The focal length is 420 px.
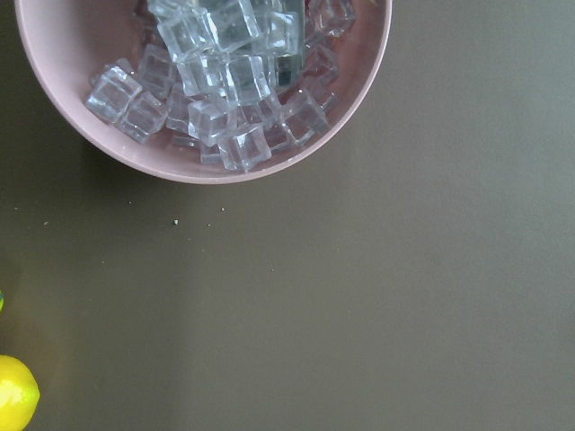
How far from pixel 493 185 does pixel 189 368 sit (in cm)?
28.5

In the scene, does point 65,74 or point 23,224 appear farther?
point 23,224

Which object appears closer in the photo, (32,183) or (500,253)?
(32,183)

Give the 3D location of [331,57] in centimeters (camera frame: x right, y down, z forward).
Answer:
(2.9, -10.5, 27.8)

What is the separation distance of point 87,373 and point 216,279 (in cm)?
12.6

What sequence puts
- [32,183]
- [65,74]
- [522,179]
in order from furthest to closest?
1. [522,179]
2. [32,183]
3. [65,74]

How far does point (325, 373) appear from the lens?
33.8 centimetres

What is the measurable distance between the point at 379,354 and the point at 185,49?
0.877 ft

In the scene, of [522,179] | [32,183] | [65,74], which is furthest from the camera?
[522,179]

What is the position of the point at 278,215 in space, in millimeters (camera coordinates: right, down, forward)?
(-8, 1, 327)

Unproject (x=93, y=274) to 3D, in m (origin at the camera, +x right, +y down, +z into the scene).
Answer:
(-0.151, 0.047, 0.322)

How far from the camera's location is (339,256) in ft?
1.090

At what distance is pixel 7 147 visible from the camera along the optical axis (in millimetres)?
313

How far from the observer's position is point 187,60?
235 millimetres

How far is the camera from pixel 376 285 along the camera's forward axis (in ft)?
1.100

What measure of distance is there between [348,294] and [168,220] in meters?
0.154

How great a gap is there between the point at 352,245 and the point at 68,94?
221 mm

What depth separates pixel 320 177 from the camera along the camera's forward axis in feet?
1.074

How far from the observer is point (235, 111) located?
0.242m

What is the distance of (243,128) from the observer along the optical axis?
24.5 cm

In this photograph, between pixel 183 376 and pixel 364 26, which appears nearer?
pixel 364 26

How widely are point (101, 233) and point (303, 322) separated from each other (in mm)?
173

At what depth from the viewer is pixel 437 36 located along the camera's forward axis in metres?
0.325
